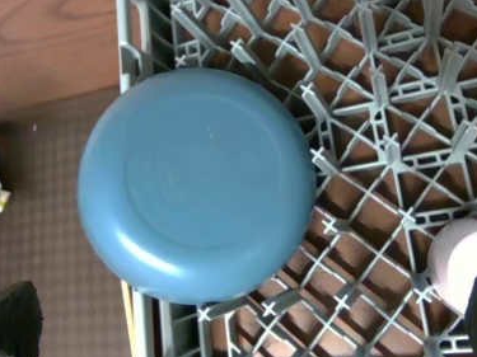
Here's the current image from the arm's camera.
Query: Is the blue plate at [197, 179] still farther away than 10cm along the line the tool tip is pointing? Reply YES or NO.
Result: YES.
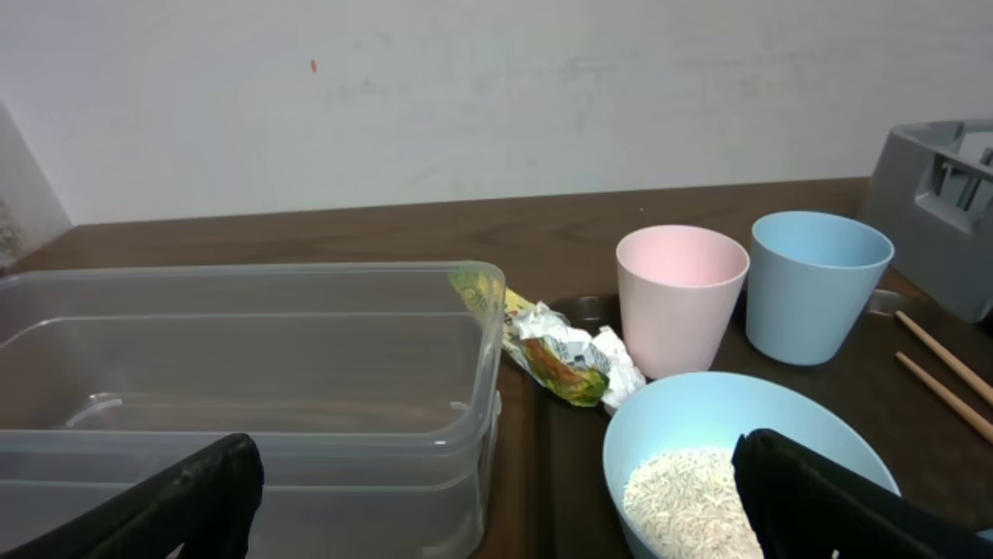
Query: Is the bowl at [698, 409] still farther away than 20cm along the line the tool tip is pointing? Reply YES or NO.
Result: NO.
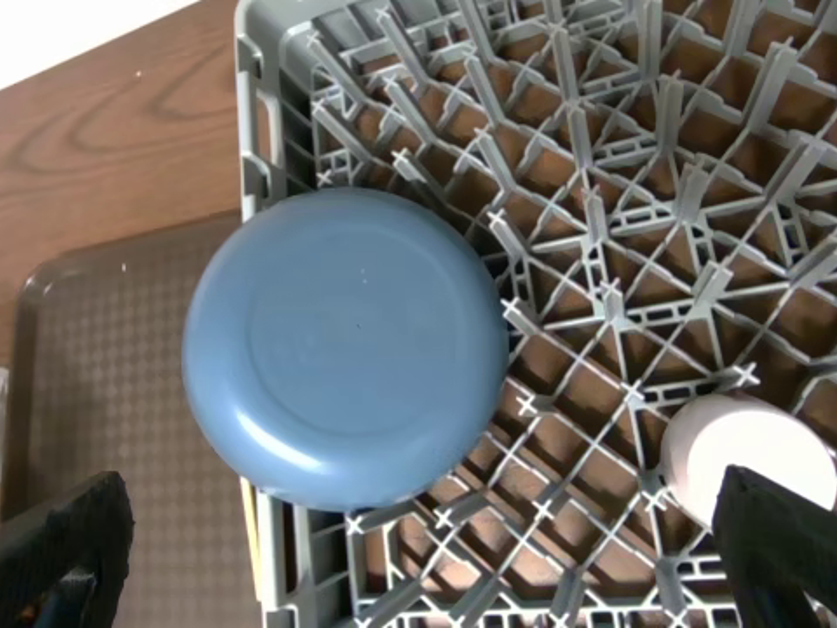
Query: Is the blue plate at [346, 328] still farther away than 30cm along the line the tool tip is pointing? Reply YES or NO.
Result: NO.
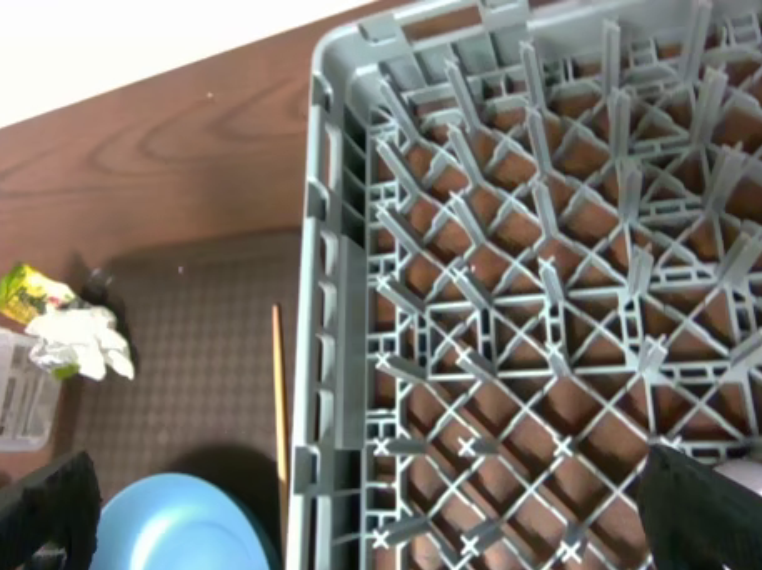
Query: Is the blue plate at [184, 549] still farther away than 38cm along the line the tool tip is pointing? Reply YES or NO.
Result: NO.
